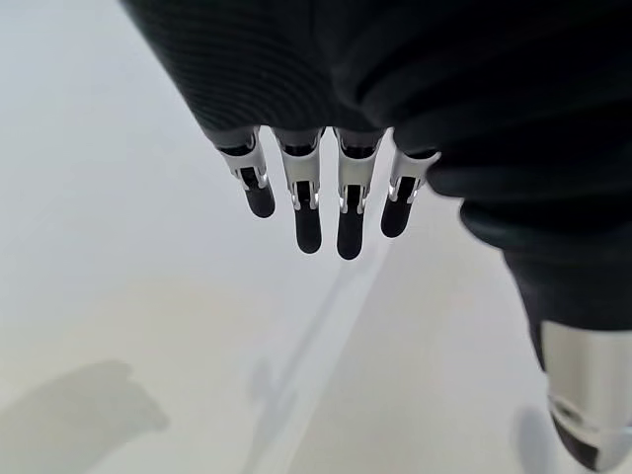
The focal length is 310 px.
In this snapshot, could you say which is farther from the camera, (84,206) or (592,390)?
(84,206)

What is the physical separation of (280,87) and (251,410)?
397 millimetres

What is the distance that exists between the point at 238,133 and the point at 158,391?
0.355 meters

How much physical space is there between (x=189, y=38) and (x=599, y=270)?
0.353 ft

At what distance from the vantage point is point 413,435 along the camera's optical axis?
39.6 centimetres

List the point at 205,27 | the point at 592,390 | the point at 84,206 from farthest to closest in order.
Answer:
the point at 84,206
the point at 592,390
the point at 205,27

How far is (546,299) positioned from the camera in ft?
0.306

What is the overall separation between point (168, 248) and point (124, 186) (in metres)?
0.103

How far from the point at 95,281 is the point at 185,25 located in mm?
396

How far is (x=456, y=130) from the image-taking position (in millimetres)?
66

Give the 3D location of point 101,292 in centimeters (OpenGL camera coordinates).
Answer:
(-26.0, -4.5, -36.4)

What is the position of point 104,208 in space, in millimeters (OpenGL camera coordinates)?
(-279, 59, -396)

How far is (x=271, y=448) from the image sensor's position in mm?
375

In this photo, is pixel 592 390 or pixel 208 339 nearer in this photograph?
pixel 592 390

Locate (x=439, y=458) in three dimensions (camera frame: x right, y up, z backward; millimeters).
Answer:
(145, -254, -386)

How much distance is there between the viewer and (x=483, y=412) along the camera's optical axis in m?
0.414

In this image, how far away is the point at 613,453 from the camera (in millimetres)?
121

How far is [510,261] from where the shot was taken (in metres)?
0.092

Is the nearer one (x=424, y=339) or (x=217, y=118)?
(x=217, y=118)

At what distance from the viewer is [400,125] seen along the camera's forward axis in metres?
0.071

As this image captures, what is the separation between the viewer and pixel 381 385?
0.423 meters

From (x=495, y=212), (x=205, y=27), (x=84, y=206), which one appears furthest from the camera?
(x=84, y=206)

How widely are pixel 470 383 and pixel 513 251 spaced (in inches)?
16.46
